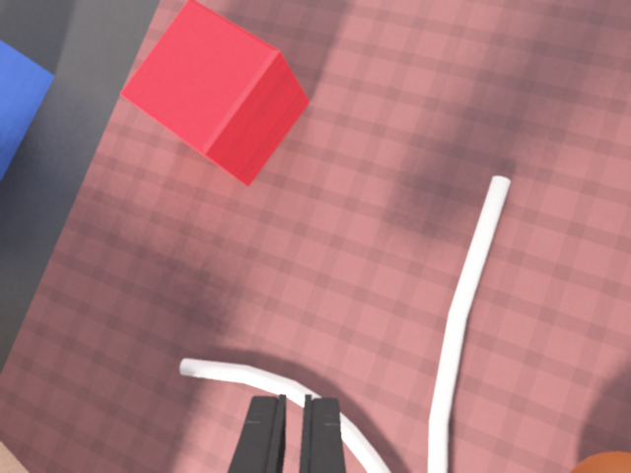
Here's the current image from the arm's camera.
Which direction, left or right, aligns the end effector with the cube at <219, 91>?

left

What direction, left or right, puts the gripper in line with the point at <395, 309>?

right

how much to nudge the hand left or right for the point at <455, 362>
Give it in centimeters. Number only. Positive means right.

+4.3

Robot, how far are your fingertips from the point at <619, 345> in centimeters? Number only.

9.1

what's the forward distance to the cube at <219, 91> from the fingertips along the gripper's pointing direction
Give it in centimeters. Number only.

4.3

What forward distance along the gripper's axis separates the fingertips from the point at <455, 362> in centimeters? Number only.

3.2

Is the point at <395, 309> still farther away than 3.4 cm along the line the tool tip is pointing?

yes

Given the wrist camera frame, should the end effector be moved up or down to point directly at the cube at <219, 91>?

up

